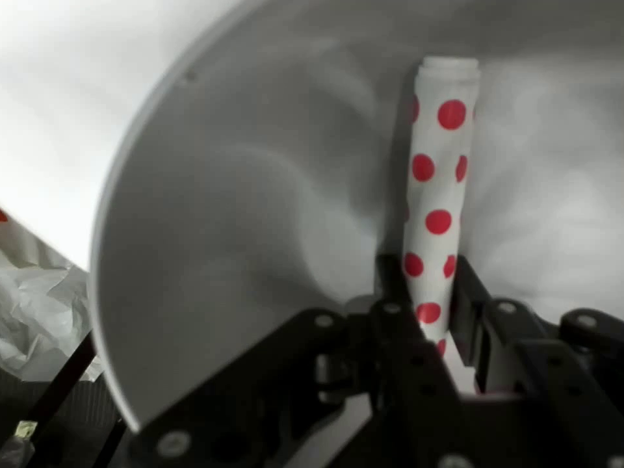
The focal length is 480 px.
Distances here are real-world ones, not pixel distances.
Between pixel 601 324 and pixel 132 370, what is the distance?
0.368 ft

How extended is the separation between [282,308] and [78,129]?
3.38 inches

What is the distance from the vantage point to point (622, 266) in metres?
0.15

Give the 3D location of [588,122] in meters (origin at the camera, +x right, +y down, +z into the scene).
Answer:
(0.081, -0.033, 0.137)

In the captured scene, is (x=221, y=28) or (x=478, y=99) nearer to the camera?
(x=221, y=28)

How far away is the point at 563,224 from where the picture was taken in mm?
157

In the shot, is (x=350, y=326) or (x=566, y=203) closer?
(x=350, y=326)

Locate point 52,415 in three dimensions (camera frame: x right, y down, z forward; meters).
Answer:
(-0.345, 0.242, 0.652)

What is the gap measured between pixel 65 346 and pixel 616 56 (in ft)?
2.99

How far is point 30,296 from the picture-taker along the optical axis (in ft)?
2.44

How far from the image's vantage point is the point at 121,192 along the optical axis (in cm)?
8.9

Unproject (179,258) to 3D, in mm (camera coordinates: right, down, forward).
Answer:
(-32, 6, 115)

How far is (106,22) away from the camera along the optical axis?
14.0cm

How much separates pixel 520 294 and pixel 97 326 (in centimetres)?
13.8

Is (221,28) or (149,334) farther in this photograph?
(149,334)

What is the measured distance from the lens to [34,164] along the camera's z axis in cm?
15.8

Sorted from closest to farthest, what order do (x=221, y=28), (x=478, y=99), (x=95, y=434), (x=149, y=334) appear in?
(x=221, y=28), (x=149, y=334), (x=478, y=99), (x=95, y=434)

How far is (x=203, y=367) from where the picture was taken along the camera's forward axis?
0.13 metres

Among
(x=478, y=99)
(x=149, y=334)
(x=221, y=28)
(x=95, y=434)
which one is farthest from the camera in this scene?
(x=95, y=434)

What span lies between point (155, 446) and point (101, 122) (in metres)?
0.11

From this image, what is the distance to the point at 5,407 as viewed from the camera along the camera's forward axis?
1206mm

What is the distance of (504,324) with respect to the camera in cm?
11.7

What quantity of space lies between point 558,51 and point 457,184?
4.1 cm
